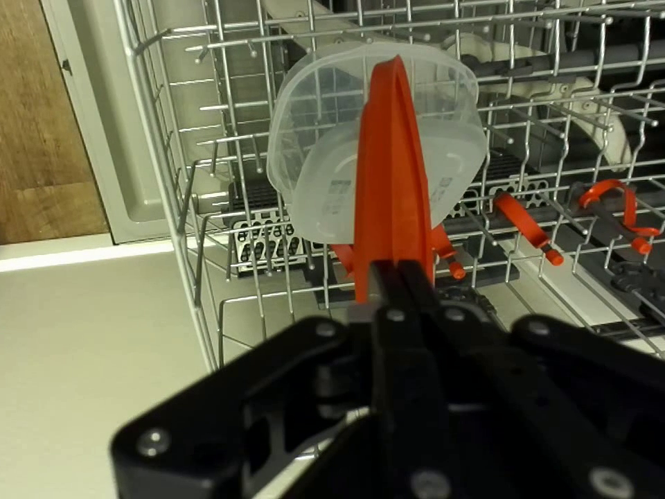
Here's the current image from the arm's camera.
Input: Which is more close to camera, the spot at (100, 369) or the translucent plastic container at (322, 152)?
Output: the translucent plastic container at (322, 152)
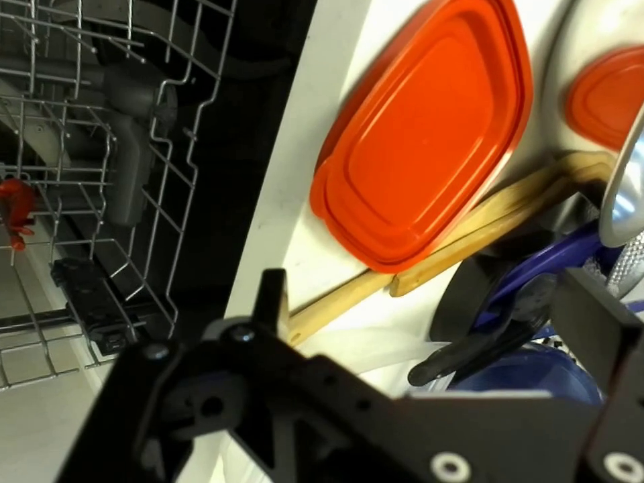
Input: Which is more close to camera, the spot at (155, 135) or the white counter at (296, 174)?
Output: the white counter at (296, 174)
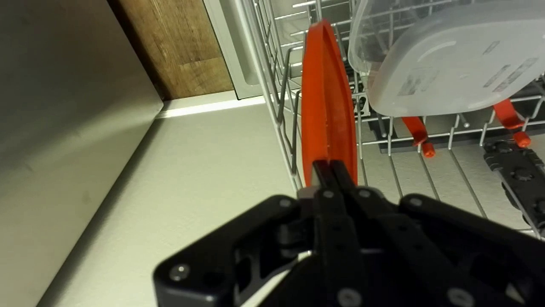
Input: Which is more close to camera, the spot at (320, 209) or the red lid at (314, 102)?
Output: the spot at (320, 209)
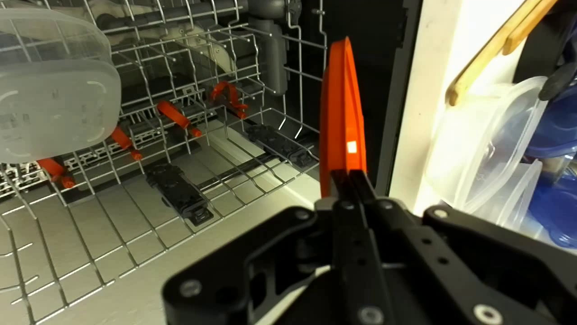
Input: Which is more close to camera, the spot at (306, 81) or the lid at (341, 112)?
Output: the lid at (341, 112)
